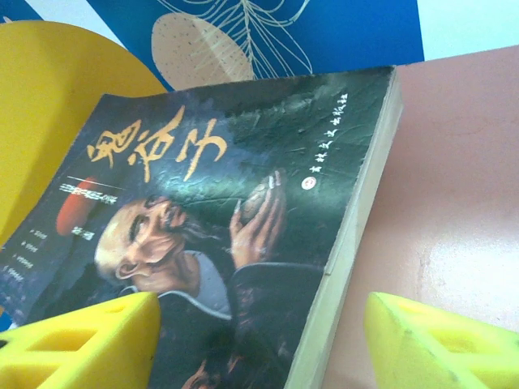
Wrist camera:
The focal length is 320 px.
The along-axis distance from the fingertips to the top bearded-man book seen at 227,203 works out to 1.4 inches.
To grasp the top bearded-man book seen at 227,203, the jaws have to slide left.
